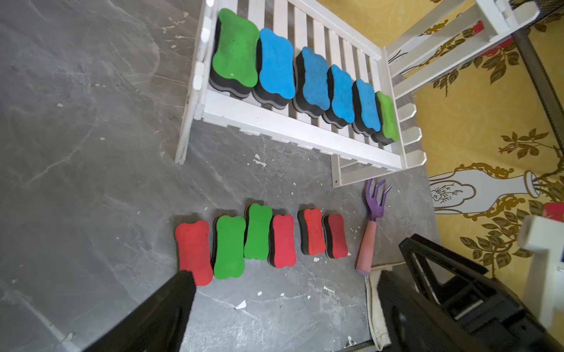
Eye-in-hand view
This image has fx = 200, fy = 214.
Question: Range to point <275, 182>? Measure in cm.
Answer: 33.7 centimeters

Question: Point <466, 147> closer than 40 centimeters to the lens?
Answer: No

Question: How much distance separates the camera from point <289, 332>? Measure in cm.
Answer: 28.7 centimeters

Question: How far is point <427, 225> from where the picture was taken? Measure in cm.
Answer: 56.5 centimeters

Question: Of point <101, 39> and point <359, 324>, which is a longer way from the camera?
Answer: Point <359, 324>

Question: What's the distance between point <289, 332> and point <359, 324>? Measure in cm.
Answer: 15.1 centimeters

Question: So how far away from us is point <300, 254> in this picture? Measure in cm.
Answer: 32.8 centimeters

